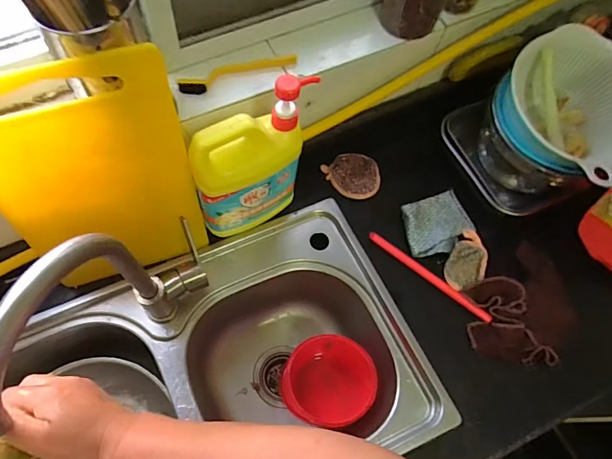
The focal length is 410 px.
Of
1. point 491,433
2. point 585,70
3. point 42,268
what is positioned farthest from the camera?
point 585,70

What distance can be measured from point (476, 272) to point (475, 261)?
0.017m

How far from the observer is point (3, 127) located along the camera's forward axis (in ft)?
1.242

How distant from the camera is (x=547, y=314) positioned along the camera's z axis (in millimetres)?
639

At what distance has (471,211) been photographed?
715 mm

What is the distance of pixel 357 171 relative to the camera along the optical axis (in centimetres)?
71.0

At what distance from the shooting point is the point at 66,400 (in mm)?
324

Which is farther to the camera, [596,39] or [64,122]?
[596,39]

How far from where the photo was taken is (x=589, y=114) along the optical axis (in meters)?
0.711

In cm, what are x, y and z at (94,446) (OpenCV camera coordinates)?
(-18.3, 18.7, 31.8)

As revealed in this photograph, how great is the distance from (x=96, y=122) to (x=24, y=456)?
32.5 centimetres

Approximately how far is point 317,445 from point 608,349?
708 mm

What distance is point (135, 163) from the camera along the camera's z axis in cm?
46.4

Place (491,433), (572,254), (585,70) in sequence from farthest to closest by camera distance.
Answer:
(585,70)
(572,254)
(491,433)

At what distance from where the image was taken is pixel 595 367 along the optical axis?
30.23 inches

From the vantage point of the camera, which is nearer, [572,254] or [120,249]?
[120,249]

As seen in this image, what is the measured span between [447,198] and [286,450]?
0.524 metres

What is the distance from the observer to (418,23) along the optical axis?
60.5 cm

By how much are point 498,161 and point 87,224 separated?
2.073 feet

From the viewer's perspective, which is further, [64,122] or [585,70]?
[585,70]

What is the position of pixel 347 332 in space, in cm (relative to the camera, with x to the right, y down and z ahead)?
(7.2, 18.8, 73.6)

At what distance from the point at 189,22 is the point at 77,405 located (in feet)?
1.486

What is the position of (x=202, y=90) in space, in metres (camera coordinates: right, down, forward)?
(-0.137, -0.180, 0.538)
